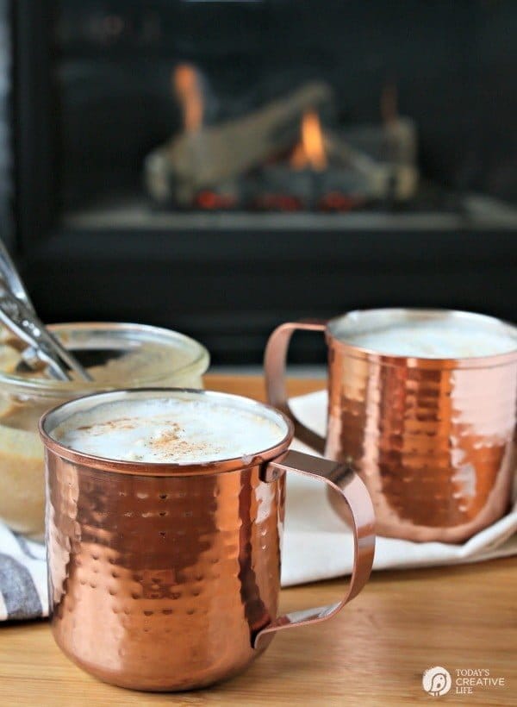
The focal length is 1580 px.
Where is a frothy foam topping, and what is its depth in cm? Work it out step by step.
Pixel: (167, 431)
Endpoints: (53, 429), (284, 433)
Size in the image = √((284 - 53)² + (433 - 429)²) = 231 px
True size ≈ 8.6 cm
Distance = focal length × true size / size in the image = 1580 × 8.6 / 231 = 58.8 cm
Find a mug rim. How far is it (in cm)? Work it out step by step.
Pixel: (163, 466)
Endpoints: (40, 434), (292, 437)
Size in the image = √((292 - 40)² + (437 - 434)²) = 252 px
True size ≈ 8.7 cm
Distance = focal length × true size / size in the image = 1580 × 8.7 / 252 = 54.5 cm
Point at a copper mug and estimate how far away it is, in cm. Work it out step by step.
Pixel: (177, 554)
Endpoints: (51, 585), (371, 505)
Size in the image = √((371 - 51)² + (585 - 505)²) = 330 px
True size ≈ 11.6 cm
Distance = focal length × true size / size in the image = 1580 × 11.6 / 330 = 55.5 cm
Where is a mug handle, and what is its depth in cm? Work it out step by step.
Pixel: (359, 530)
Endpoints: (323, 620), (333, 461)
Size in the image = √((333 - 323)² + (620 - 461)²) = 159 px
True size ≈ 5.6 cm
Distance = focal length × true size / size in the image = 1580 × 5.6 / 159 = 55.6 cm
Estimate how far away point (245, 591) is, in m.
0.566
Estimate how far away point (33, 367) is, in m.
0.702
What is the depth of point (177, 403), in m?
0.624
